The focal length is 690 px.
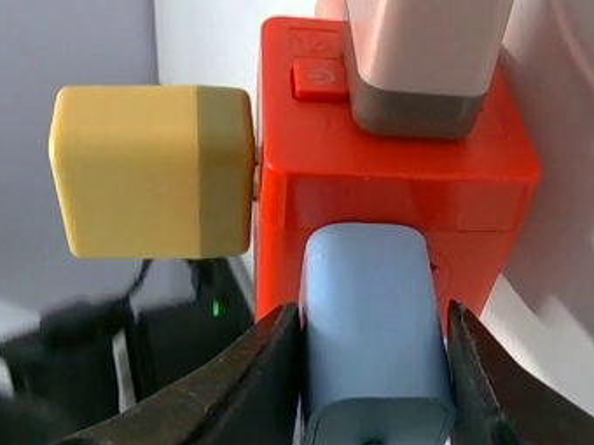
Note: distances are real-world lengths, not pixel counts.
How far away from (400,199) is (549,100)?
0.052 metres

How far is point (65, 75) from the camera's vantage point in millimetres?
676

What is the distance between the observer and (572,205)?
6.16 inches

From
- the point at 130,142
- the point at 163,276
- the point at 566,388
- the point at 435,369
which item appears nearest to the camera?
the point at 435,369

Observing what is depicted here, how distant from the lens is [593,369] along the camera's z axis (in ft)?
0.518

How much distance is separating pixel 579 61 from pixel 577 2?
13 millimetres

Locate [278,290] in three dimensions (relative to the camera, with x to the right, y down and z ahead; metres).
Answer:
(-0.004, 0.015, 0.154)

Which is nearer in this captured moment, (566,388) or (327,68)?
(327,68)

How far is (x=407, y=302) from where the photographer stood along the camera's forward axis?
12.9 centimetres

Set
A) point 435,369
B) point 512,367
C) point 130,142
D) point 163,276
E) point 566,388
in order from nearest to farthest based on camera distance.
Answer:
1. point 512,367
2. point 435,369
3. point 130,142
4. point 566,388
5. point 163,276

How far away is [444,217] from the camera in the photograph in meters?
0.140

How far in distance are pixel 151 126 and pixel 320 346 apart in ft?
0.194

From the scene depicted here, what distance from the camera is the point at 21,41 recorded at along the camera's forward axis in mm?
644

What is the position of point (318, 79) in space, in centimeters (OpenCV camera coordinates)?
(0.5, -3.0, 14.4)

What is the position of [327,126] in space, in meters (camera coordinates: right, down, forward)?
(0.006, -0.019, 0.138)

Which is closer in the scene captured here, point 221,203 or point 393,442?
point 393,442

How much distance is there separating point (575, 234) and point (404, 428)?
0.219 ft

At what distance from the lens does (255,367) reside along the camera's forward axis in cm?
10.8

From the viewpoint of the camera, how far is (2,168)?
0.710 metres

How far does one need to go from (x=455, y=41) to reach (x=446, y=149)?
26mm

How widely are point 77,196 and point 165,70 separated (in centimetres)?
51.5

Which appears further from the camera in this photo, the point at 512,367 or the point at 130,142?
the point at 130,142

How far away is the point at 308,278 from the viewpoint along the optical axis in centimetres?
13.6
